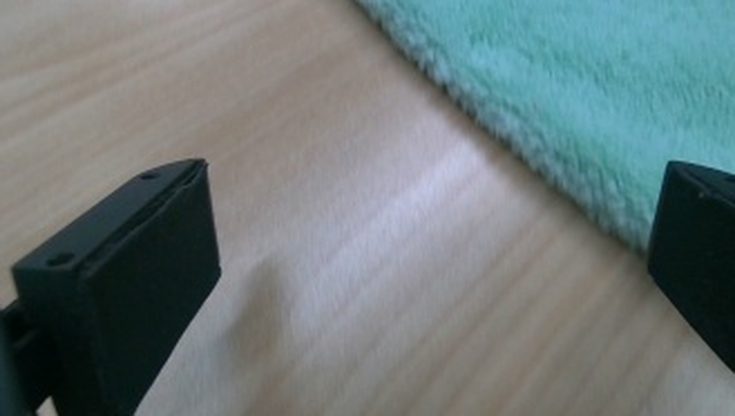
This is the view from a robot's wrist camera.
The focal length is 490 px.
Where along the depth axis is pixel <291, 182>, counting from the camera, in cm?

That's 13.2 centimeters.

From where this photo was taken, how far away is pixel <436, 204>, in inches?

Estimated at 5.0 inches.

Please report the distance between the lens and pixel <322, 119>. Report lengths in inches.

Depth: 5.5 inches.

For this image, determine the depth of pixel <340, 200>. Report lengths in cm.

12.9 centimeters or so.

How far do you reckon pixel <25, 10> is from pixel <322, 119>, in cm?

Looks like 10.2 centimeters.

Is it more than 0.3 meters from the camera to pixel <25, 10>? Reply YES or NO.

NO

